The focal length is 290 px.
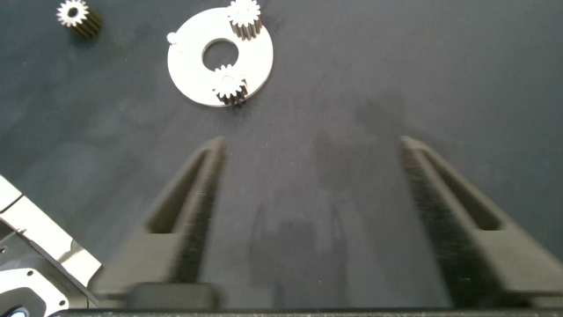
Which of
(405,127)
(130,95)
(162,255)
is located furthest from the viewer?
(130,95)

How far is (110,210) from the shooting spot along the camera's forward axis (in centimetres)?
34.3

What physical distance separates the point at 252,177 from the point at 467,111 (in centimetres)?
27.2

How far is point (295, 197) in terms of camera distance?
335mm

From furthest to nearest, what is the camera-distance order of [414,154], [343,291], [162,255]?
[343,291]
[414,154]
[162,255]

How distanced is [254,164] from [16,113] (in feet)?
1.075

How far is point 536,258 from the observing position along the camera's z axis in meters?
0.068

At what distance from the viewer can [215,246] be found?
0.328 metres

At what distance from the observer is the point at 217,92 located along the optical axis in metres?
0.338

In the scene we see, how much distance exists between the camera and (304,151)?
0.345 m

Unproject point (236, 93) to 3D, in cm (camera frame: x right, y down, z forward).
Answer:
(-5.8, -7.7, 33.7)

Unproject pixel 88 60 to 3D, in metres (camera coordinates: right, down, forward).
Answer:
(-0.268, -0.134, 0.385)

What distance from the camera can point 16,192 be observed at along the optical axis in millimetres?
356

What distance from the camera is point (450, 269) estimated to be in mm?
85

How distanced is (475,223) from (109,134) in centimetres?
39.9

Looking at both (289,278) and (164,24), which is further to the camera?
(164,24)

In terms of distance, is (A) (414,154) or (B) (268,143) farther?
(B) (268,143)

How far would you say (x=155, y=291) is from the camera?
62 mm

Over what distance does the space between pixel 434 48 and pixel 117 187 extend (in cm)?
43.4

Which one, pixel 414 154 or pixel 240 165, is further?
pixel 240 165

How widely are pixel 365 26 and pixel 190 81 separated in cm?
23.8

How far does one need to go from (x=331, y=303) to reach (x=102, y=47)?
17.25 inches

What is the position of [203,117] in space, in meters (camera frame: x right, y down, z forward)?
(-0.103, -0.052, 0.360)
